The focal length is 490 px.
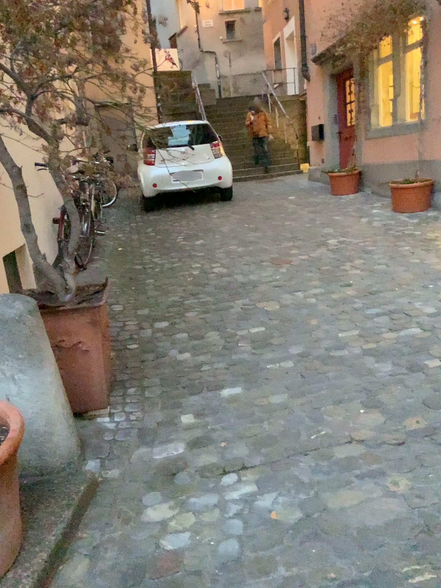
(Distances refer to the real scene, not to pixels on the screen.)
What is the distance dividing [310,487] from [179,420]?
78 centimetres

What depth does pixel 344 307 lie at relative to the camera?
3.41 meters

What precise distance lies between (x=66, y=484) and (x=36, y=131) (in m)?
1.30

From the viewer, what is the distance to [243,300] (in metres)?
3.80

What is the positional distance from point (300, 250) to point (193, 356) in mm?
2354

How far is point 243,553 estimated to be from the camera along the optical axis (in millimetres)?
1534

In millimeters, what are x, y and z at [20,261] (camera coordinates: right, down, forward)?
(-1559, -201, 3805)

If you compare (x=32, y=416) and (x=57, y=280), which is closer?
(x=32, y=416)

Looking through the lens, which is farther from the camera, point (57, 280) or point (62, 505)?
point (57, 280)

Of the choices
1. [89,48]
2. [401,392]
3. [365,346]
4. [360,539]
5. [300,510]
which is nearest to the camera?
[360,539]

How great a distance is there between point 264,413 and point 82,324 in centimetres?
95

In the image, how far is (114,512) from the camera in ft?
5.89

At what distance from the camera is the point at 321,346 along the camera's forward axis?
2.90 meters

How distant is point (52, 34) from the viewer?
159cm

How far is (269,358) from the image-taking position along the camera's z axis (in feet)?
9.34

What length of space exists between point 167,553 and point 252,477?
17.0 inches

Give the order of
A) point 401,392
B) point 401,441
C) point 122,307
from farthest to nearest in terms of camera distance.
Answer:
1. point 122,307
2. point 401,392
3. point 401,441

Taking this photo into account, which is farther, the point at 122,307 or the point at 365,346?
the point at 122,307

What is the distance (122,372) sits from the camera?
288 cm

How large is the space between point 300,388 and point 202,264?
2.61m

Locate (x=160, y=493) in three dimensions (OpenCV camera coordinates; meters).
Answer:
(-0.22, 0.79, 1.86)

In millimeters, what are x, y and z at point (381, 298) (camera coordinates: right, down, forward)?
(1160, 79, 3480)

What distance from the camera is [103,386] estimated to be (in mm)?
2465
